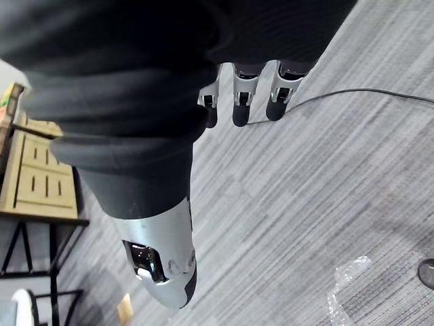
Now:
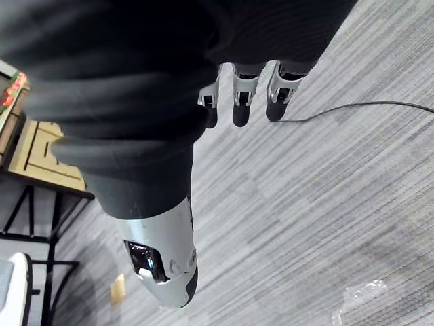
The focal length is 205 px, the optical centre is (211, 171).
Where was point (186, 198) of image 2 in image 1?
on the gripper
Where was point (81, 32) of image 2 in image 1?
on the gripper
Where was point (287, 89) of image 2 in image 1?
on the gripper
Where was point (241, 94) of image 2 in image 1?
on the gripper
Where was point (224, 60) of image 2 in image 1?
on the gripper
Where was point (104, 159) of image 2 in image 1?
on the gripper
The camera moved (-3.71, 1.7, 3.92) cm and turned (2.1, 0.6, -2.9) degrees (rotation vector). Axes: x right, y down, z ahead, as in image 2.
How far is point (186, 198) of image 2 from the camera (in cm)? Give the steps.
In image 1: it moves with the camera, so can't triangulate
Depth ≈ 10.8 cm
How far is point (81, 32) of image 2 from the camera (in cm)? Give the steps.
In image 1: it moves with the camera, so can't triangulate
Depth ≈ 4.6 cm
